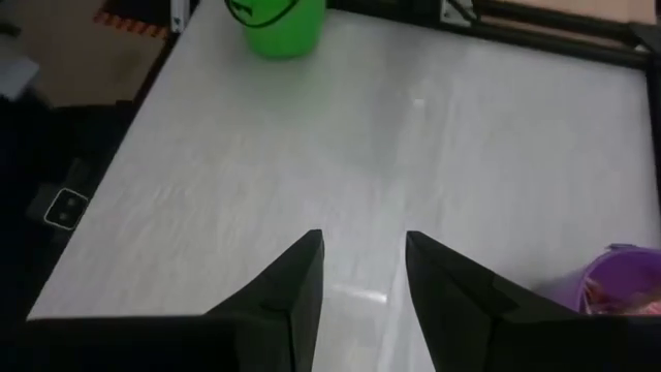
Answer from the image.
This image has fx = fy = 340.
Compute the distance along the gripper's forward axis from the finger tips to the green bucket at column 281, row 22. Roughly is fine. 38 cm
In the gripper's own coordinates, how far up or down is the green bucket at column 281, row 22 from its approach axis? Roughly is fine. up: 10 cm
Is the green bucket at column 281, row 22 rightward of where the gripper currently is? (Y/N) N
